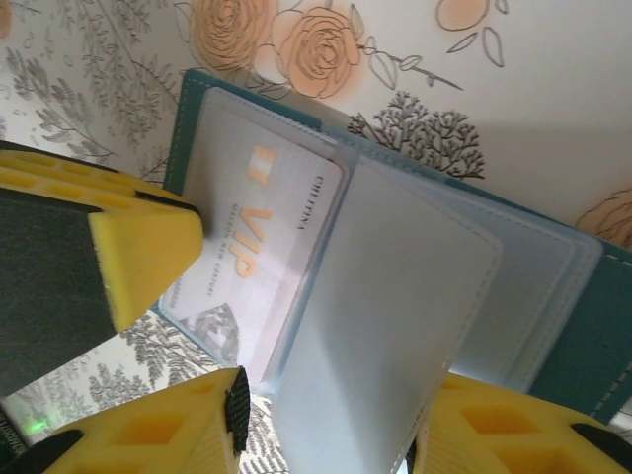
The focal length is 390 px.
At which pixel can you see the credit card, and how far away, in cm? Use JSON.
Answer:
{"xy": [252, 247], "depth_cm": 13.0}

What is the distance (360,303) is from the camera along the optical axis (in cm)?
10.2

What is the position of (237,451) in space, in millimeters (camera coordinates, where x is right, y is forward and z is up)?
(-18, 83, -47)

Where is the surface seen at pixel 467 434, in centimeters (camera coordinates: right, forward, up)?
(2.3, 6.0, -3.1)

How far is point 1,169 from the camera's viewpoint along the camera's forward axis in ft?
0.34

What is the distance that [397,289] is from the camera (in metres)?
0.09

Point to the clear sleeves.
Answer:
(395, 326)

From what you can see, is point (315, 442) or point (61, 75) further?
point (61, 75)

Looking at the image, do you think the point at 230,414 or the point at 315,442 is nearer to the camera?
the point at 230,414

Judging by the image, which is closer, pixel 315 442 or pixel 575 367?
pixel 575 367

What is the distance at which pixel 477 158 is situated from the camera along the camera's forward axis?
0.331ft

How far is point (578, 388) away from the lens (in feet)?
0.30

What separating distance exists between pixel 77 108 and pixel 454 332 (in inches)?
7.99

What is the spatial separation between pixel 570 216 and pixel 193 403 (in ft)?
0.31

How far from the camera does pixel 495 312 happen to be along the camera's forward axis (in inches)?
3.67

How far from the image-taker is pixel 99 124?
183 mm

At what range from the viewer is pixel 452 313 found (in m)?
0.08

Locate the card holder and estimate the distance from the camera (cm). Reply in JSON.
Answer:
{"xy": [602, 336], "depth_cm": 8.6}

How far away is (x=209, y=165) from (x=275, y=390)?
0.279 ft

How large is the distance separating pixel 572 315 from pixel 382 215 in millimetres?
49
